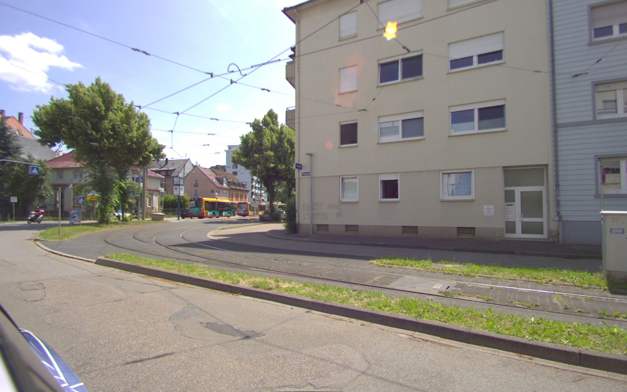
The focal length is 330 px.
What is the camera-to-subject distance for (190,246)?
1395cm

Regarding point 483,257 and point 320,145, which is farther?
point 320,145

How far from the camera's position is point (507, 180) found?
49.0 feet

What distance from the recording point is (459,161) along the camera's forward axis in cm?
1531

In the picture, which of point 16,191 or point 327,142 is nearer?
point 327,142

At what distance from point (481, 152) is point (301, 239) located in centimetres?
973

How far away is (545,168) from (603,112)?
2.85m

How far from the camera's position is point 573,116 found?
13.3m

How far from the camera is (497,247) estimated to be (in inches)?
516

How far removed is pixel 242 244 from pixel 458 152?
1104 cm

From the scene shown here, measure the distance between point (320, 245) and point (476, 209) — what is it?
740 cm

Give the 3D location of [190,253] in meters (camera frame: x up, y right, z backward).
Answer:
(-2.05, -4.24, -11.66)

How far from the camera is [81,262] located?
9.52 meters

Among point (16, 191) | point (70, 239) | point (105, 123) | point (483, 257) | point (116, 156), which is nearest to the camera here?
point (483, 257)

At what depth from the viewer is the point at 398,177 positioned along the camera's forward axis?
1673 centimetres

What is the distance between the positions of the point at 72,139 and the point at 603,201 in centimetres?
3127

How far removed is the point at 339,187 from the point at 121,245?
36.6 feet

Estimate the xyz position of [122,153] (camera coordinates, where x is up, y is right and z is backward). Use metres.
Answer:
(3.47, -16.11, -28.23)

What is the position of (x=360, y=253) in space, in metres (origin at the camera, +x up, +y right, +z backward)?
(-2.09, 1.89, -11.92)

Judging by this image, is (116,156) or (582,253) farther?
(116,156)

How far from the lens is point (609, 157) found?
41.7 feet

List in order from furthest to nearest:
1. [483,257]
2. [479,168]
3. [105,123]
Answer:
[105,123] → [479,168] → [483,257]

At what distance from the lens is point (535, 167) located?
14.3 meters
